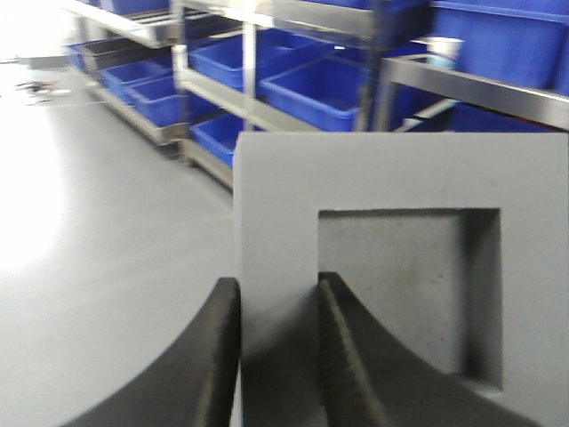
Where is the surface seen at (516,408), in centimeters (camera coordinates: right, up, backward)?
(6.5, -5.8, -12.0)

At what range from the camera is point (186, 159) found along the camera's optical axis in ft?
8.49

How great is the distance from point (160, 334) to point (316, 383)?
4.712 ft

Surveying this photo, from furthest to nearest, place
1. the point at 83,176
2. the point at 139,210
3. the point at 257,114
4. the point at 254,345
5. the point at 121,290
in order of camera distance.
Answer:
the point at 83,176 > the point at 139,210 > the point at 257,114 > the point at 121,290 > the point at 254,345

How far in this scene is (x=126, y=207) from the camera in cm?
215.0

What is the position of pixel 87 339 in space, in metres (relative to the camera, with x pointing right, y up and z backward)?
(-0.594, -0.461, -1.406)

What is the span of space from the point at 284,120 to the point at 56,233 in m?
1.11

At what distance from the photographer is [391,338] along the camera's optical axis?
87 millimetres

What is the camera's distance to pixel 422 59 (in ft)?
3.98

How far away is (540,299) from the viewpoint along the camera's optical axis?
0.394ft

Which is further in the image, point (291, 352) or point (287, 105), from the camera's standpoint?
point (287, 105)

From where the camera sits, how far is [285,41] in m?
2.40

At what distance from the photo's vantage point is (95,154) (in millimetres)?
2703

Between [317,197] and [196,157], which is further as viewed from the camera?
[196,157]

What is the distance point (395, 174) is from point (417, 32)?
54.73 inches

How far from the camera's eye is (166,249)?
185.7 centimetres

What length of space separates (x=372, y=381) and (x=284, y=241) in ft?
0.15

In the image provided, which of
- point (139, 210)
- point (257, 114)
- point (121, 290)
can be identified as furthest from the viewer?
point (139, 210)

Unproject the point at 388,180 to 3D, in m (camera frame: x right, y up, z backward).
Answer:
(0.030, 0.004, -0.117)

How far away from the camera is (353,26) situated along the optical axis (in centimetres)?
131.2

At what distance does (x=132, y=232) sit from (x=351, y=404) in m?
1.98

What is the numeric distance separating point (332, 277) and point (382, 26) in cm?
126.8

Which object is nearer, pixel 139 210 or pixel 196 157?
pixel 139 210
